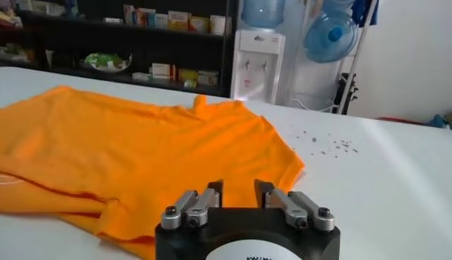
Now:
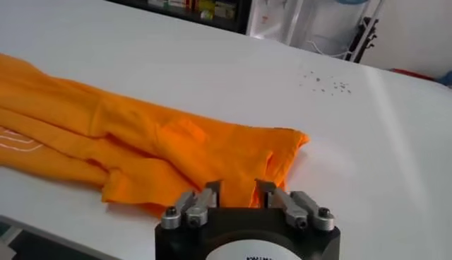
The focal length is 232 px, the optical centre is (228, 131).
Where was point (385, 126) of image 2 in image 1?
[417, 193]
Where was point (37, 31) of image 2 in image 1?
out of view
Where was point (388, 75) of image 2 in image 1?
[391, 126]
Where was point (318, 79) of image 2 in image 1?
[314, 139]
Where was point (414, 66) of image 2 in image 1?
[400, 113]
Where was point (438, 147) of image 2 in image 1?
out of view
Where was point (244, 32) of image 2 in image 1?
[228, 96]
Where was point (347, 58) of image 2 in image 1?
[334, 112]
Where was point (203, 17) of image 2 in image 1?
[186, 85]
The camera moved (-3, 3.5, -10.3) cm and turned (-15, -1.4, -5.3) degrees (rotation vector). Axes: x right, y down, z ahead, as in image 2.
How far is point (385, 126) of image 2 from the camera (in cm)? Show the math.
In image 1: (417, 193)
Lens distortion: small
Corrected for the turn = (417, 193) rotated by (15, 1.4, 5.3) degrees = (414, 148)
Disparity in x = 414 − 385 = 29 px
Pixels from centre = 414 − 228 = 186 px
Depth = (focal length × move right − pixels from centre × move ahead) ÷ disparity = (232 × (-3) − 186 × (-10.3)) ÷ 29 = (-696 − (-1915.8)) ÷ 29 = 1219.8 ÷ 29 = 42.1 cm
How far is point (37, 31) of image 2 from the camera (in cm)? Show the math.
In image 1: out of view, so can't triangulate
Depth ≈ 49.9 cm
